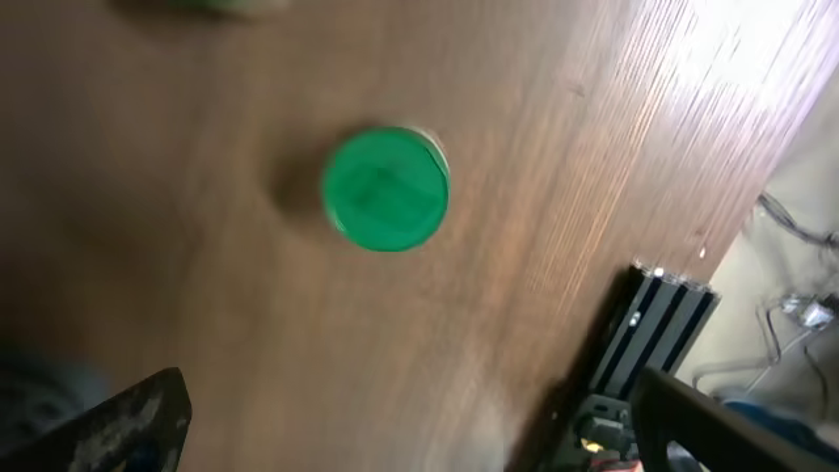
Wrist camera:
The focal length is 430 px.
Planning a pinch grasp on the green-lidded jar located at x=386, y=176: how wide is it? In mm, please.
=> Roughly 66 millimetres
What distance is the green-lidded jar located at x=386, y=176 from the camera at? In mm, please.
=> Roughly 220 millimetres
